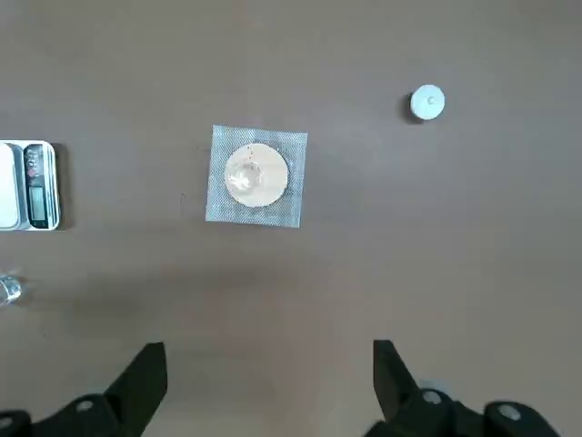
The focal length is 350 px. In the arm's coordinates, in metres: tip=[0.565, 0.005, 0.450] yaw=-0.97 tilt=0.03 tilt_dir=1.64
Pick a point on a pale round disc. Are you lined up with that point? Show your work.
Pale round disc: pixel (255, 172)
Spot straight below the gripper: (295, 226)
Offset right in the picture ≈ -0.048 m
Offset up in the picture ≈ 0.086 m
Picture right, in the arm's axes = (cos(yaw), sin(yaw)) = (cos(-0.97), sin(-0.97)) = (0.565, -0.825)
Picture up, in the arm's axes = (-sin(yaw), cos(yaw)) = (0.825, 0.565)
Move = offset right × picture right + offset up × picture up = -0.048 × (0.565, -0.825) + 0.086 × (0.825, 0.565) = (0.044, 0.088) m
New position = tip + move = (0.565, 0.005) + (0.044, 0.088) = (0.609, 0.093) m
Distance to move = √(0.044² + 0.088²) = 0.098 m
Lined up (within 0.02 m)? 0.098 ≥ 0.02, so no
